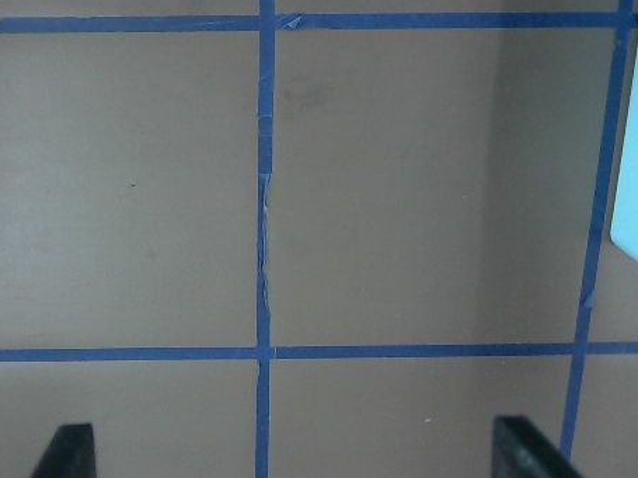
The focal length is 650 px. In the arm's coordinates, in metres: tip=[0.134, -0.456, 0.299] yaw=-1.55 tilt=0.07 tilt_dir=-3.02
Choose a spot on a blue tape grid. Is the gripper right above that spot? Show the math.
Blue tape grid: pixel (623, 20)
Where the gripper would land: (255, 202)
Offset right in the picture ≈ 0.247 m
Offset up in the picture ≈ 0.118 m
Picture right, in the arm's axes = (cos(yaw), sin(yaw)) = (cos(-1.55), sin(-1.55)) = (0.021, -1.000)
Picture up, in the arm's axes = (-sin(yaw), cos(yaw)) = (1.000, 0.021)
Move = offset right × picture right + offset up × picture up = 0.247 × (0.021, -1.000) + 0.118 × (1.000, 0.021) = (0.123, -0.245) m
Goal = tip + move = (0.134, -0.456) + (0.123, -0.245) = (0.257, -0.701) m
Distance to move = √(0.123² + (-0.245)²) = 0.274 m
Lined up (within 0.02 m)? 0.274 ≥ 0.02, so no
